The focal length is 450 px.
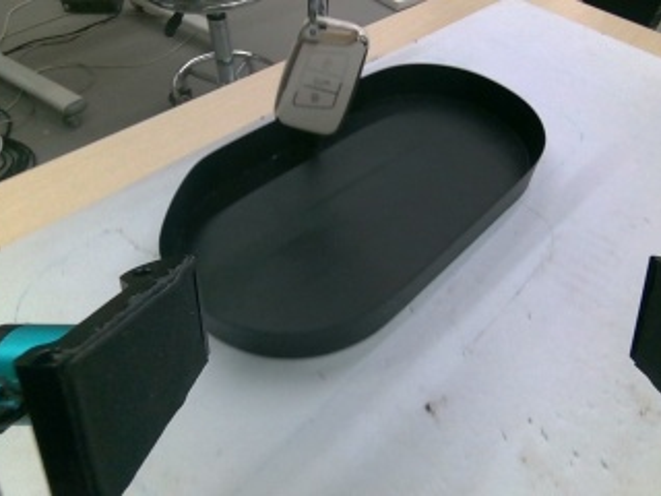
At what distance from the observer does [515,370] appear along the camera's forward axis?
236 mm

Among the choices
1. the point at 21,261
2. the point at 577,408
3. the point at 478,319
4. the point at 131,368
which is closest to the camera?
the point at 131,368

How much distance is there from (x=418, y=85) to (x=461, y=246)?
18.2 centimetres

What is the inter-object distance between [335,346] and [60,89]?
144.4 centimetres

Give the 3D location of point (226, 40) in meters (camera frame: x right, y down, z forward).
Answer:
(-0.267, -0.540, 1.186)

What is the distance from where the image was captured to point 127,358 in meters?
0.069

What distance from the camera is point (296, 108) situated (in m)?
0.256

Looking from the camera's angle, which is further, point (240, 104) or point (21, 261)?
point (240, 104)

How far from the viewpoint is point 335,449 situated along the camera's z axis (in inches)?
8.32

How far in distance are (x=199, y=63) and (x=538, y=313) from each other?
137.9 centimetres

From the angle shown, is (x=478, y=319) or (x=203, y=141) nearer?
(x=478, y=319)

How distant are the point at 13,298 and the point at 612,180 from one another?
1.368ft

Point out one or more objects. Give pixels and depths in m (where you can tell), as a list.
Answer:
- tray (474, 207)
- silver fob (321, 81): 0.248 m

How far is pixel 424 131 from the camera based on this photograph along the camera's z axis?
37.0 centimetres

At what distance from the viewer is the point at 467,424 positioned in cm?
21.7

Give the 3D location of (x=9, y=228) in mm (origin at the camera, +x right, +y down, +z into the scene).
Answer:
(-207, -13, 309)

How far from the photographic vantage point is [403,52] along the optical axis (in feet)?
1.491

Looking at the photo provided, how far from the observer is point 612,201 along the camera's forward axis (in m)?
0.324
